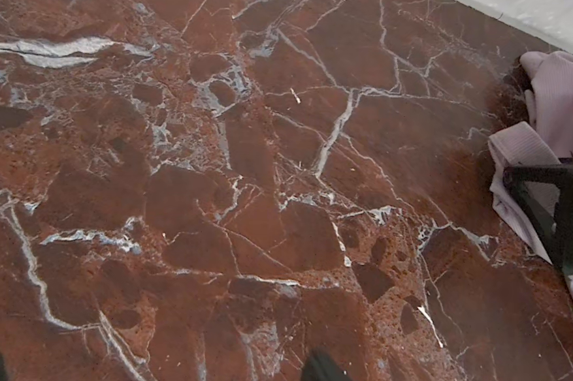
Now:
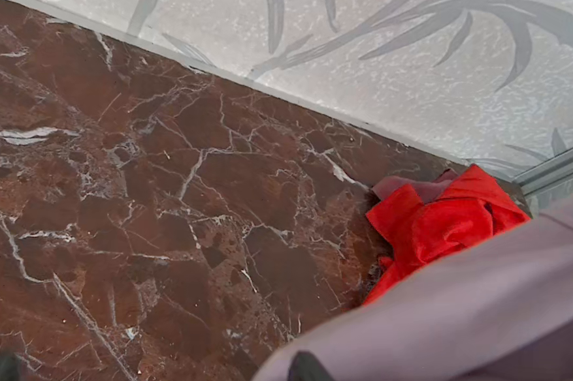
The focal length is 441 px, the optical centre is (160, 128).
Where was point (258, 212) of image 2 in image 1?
[442, 202]
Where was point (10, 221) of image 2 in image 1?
[26, 210]
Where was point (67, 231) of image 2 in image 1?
[126, 231]
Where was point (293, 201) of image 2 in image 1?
[495, 184]
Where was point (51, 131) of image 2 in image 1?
[104, 45]
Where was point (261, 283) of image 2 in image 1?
[450, 331]
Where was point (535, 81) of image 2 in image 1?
out of view
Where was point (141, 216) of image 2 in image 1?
[253, 205]
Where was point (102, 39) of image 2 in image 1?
out of view
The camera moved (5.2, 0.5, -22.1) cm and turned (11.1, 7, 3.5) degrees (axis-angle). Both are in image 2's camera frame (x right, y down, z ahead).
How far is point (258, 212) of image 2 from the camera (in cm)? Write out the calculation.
In image 1: (442, 202)
Lens distortion: small
Without the rotation = (442, 202) rotated by (-11.1, -7, -3.5) degrees = (389, 270)
Shift in x = 389 - 258 = 131 px
Pixels from centre = 389 - 160 = 229 px
Depth = (focal length · move right - pixels from centre · move ahead) / shift = (441 · 5.2 - 229 · (-22.1)) / 131 = (2293.2 - (-5060.9)) / 131 = 7354.1 / 131 = 56.1 cm
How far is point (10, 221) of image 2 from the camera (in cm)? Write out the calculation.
In image 1: (26, 210)
Lens distortion: small, but non-square pixels can throw off triangulation
Depth ≈ 43.9 cm
